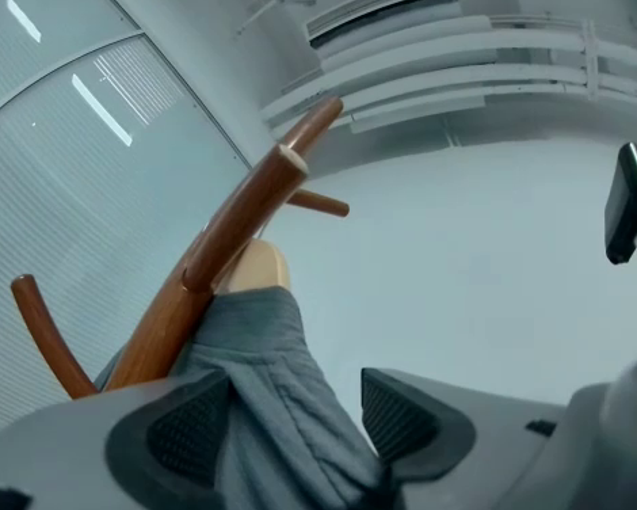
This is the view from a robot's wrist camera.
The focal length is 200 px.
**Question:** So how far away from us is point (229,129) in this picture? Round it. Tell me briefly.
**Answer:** About 112 cm.

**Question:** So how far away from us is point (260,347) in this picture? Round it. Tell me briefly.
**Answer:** About 8 cm.

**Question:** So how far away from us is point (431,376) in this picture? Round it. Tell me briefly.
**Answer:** About 44 cm.

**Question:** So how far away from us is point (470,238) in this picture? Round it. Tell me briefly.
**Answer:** About 63 cm.

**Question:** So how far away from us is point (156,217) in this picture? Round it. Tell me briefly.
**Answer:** About 89 cm.

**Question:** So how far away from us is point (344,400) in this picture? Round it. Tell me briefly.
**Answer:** About 51 cm.

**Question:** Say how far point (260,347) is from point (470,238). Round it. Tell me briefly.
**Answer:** The distance is about 79 cm.

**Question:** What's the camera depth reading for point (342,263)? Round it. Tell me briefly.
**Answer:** I'd estimate 85 cm.

